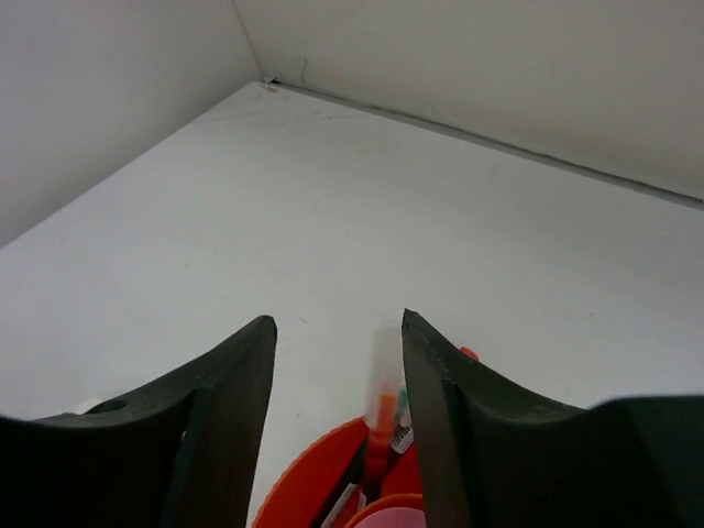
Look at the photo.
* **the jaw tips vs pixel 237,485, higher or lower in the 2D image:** higher
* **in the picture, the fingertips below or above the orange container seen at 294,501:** above
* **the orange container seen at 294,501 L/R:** left
